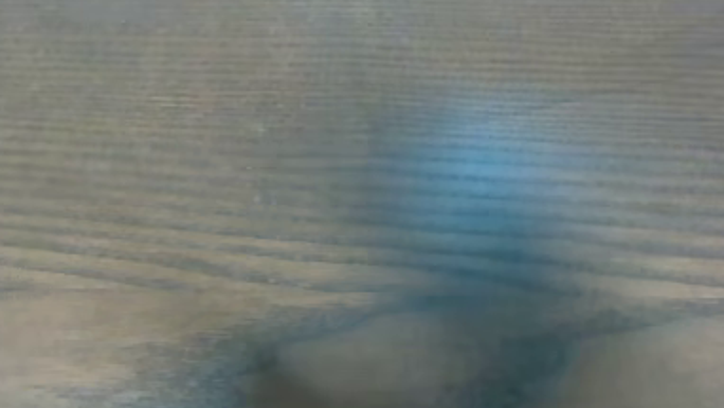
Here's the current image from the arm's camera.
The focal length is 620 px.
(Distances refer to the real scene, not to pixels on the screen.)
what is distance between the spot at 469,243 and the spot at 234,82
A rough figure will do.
About 4 in
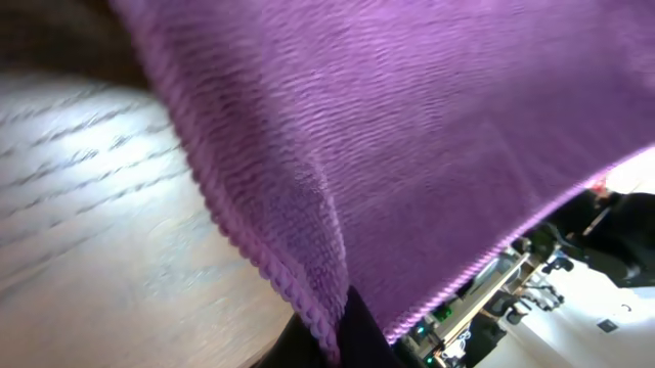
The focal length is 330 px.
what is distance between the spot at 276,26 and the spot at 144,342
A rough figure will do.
About 6 in
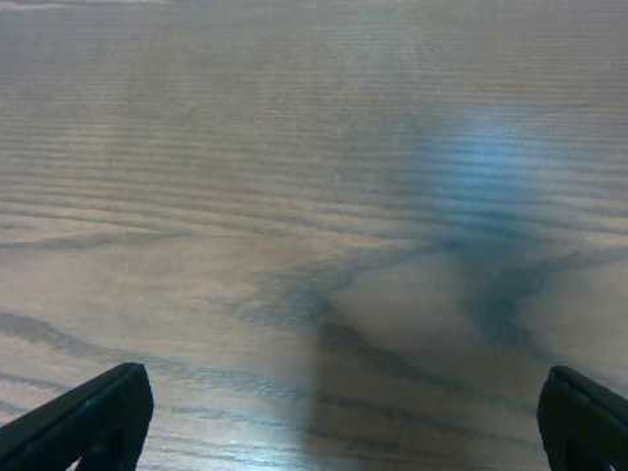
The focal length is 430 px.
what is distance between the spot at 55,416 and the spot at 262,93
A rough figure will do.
About 9 in
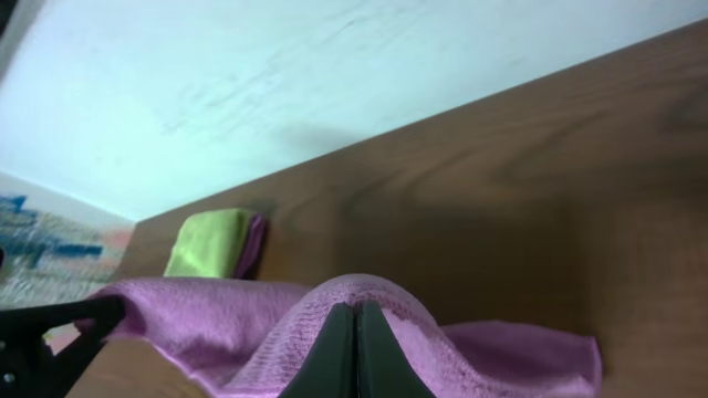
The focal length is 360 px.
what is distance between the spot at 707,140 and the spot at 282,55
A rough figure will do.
About 16 in
